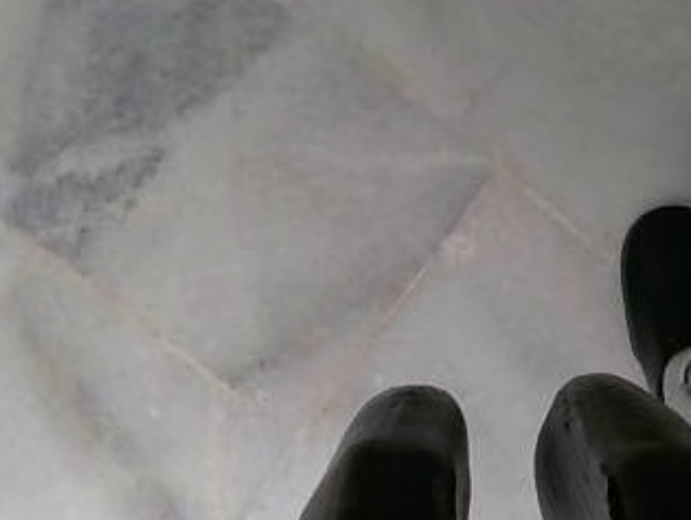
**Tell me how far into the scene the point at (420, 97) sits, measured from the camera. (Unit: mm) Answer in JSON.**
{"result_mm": 648}

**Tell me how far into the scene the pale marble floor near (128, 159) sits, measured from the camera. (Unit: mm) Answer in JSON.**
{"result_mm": 703}

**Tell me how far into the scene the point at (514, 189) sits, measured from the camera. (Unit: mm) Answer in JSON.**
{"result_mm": 633}

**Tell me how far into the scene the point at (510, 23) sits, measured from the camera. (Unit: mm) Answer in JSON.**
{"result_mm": 630}

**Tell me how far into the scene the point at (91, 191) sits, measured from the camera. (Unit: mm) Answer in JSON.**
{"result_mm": 712}

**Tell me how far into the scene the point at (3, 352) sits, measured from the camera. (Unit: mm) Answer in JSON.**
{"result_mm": 737}

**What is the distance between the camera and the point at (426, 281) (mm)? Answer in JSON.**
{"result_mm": 650}

